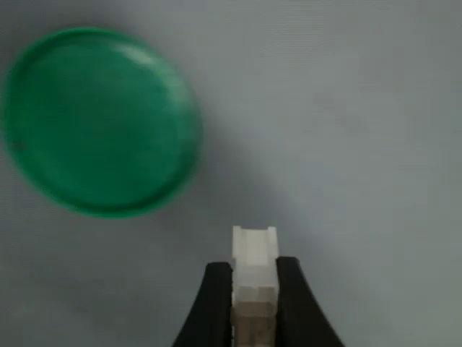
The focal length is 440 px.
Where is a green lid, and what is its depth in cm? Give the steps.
Location: (98, 119)
Endpoints: (18, 58), (181, 186)
Apparent size = sqrt((181 - 18)^2 + (186 - 58)^2) = 207 px
Actual size ≈ 9.0 cm
Depth = focal length * actual size / apparent size = 440 * 9.0 / 207 = 19.1 cm
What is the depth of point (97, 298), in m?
0.23
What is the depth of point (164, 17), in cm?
19.4
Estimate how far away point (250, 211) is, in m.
0.23
